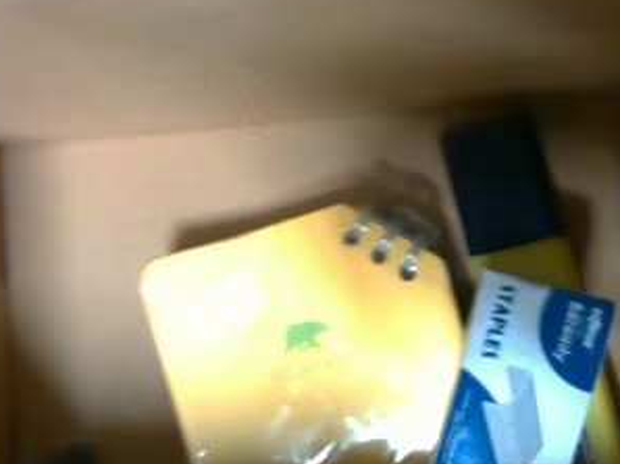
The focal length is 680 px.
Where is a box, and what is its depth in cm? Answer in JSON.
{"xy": [539, 327], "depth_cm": 14.7}
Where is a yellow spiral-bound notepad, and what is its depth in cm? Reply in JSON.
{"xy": [304, 313], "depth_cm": 17.6}
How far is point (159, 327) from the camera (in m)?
0.182
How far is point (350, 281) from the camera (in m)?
0.174
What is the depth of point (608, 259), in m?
0.176
